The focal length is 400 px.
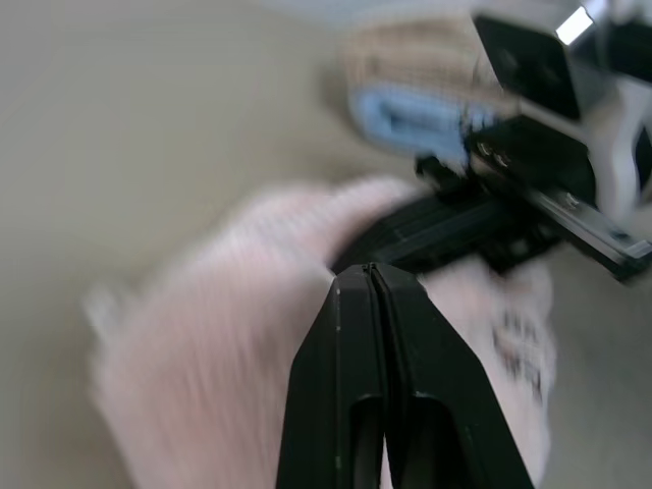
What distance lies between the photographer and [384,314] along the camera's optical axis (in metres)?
0.074

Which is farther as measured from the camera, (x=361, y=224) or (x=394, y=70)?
(x=394, y=70)

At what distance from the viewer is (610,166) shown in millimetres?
145

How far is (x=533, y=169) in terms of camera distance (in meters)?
0.149

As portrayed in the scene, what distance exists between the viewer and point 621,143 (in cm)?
13.9

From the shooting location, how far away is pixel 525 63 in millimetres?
133

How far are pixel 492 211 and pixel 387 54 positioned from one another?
0.698 ft

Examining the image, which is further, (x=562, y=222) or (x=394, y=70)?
(x=394, y=70)

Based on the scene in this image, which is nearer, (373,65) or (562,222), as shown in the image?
(562,222)

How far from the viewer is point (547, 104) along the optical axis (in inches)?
5.52

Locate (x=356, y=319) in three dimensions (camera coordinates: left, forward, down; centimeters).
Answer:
(-0.5, 7.1, 1.3)

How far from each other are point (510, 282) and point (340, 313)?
0.420 ft

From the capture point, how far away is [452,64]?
0.315 meters

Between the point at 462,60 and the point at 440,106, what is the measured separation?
3.7 centimetres

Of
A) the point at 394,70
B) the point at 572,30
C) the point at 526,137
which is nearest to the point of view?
the point at 572,30

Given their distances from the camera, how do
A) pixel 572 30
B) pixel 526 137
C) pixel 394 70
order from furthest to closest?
1. pixel 394 70
2. pixel 526 137
3. pixel 572 30

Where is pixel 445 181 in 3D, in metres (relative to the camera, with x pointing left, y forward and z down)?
(-0.053, 0.178, -0.028)

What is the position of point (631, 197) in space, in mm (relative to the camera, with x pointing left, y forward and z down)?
(-113, 148, -18)

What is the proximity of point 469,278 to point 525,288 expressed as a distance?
0.032 meters

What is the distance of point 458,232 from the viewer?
0.510ft

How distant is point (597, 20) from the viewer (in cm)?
11.2

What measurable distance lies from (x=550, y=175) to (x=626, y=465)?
0.132m
